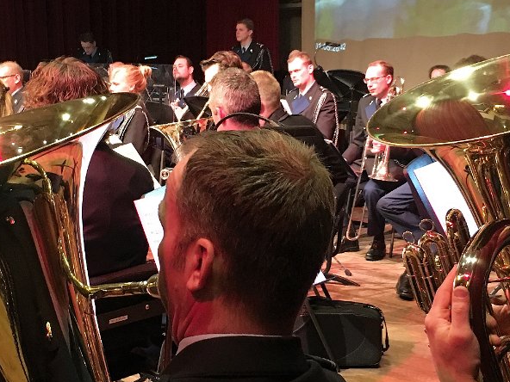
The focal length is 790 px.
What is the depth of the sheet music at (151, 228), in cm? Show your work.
Edge pixels: (162, 186), (159, 269)
True size ≈ 26.8 cm
Size in the image = √((162 - 159)² + (269 - 186)²) = 83 px
Distance = focal length × true size / size in the image = 790 × 26.8 / 83 = 255.1 cm
